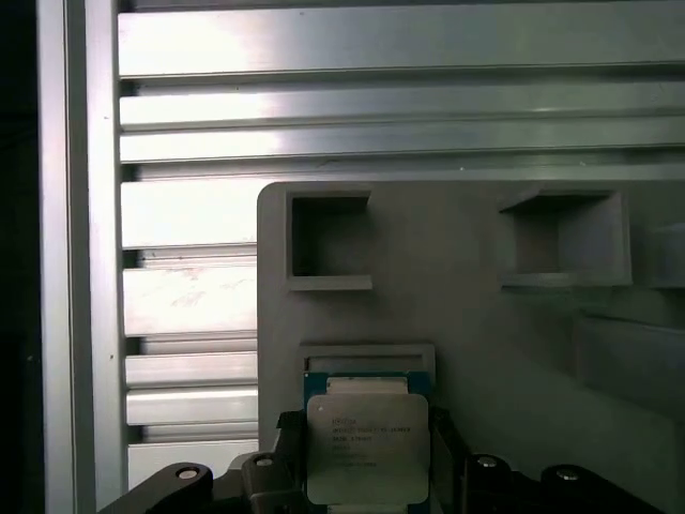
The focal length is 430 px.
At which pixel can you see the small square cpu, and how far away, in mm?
(368,443), 146 mm

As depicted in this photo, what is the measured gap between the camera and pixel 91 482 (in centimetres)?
19.0

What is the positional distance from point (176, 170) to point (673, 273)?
0.225m

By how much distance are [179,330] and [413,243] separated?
4.46 inches

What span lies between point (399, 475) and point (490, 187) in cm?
12.6

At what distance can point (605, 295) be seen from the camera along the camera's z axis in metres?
0.191

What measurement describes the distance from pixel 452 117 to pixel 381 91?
3.5 cm

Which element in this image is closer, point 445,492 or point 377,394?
point 445,492

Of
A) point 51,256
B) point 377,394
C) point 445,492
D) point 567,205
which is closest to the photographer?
point 445,492

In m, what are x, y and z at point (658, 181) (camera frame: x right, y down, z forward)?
(0.147, -0.037, 0.194)

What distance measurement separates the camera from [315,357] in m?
0.176

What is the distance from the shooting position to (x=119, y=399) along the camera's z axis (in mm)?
192

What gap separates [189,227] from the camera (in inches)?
7.67

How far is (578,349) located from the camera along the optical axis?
0.188 meters

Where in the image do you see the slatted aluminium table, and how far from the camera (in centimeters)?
(320, 119), 19.8 centimeters

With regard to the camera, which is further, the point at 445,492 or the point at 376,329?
the point at 376,329

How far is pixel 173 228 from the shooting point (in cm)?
19.5

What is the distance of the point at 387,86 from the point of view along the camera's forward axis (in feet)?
0.655

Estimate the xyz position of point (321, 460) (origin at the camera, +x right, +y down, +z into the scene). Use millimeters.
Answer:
(-6, 69, 146)

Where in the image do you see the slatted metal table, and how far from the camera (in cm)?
(192,138), 19.7 cm

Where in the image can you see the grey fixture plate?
[471,311]
